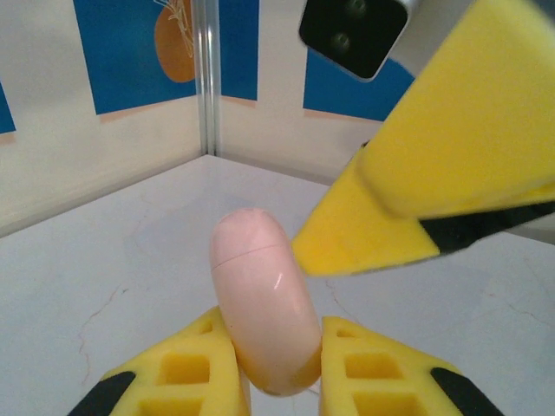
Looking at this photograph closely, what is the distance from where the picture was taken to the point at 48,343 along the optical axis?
1.041ft

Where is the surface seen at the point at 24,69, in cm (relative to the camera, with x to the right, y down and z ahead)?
(-35.0, -18.8, 46.6)

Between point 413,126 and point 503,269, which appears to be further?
point 503,269

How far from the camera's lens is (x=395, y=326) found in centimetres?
35.6

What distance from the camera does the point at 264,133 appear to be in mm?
762

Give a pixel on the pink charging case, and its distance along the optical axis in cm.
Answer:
(260,303), 7.0 cm

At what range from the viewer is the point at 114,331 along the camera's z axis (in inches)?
13.12

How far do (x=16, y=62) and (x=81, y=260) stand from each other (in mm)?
283

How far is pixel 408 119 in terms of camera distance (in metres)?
0.066

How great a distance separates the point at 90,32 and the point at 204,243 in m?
0.380

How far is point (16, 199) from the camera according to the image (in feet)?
1.623

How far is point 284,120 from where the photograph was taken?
726 mm

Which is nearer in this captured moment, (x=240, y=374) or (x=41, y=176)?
(x=240, y=374)

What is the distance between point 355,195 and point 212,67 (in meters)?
0.757

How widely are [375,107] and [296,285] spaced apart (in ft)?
2.007

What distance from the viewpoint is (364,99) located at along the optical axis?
630mm

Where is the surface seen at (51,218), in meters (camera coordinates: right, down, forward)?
(-0.344, 0.019, 0.512)

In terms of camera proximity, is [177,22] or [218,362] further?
[177,22]
